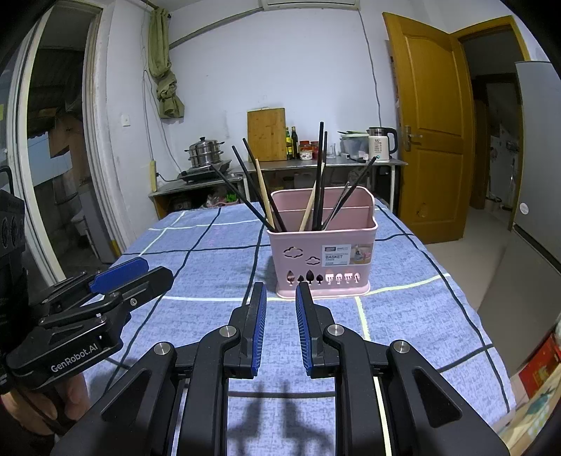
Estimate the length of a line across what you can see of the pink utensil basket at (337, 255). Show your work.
Actual span: about 13.7 cm
Edge pixels: (270, 244), (374, 240)
Span in the image = sqrt((374 - 270)^2 + (244 - 240)^2) = 104 px
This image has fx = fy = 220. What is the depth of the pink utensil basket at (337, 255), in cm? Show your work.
Depth = focal length * actual span / span in the image = 220 * 13.7 / 104 = 29.0 cm
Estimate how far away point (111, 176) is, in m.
1.03
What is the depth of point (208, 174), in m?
1.36
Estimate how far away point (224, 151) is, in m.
1.70
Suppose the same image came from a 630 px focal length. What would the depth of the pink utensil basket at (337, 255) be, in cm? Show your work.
Depth = focal length * actual span / span in the image = 630 * 13.7 / 104 = 83.0 cm
